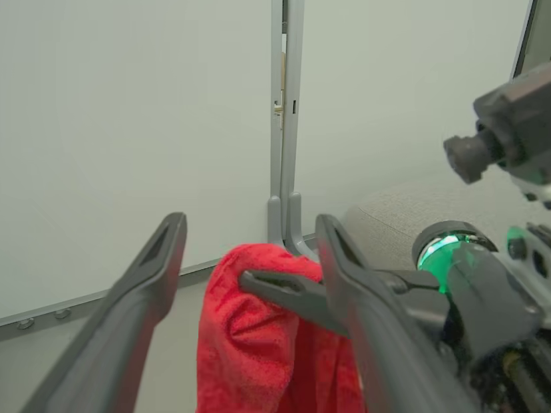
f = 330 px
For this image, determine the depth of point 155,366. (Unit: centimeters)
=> 67.5
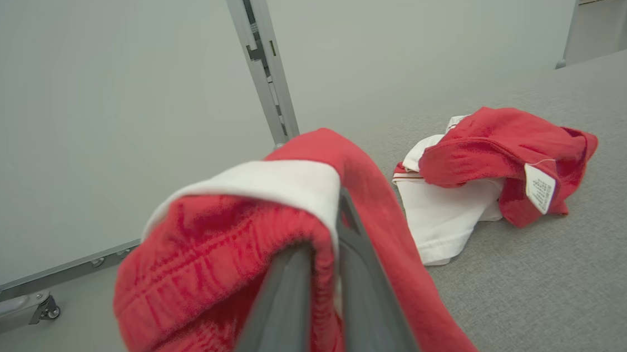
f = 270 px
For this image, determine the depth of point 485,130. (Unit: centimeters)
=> 24.4
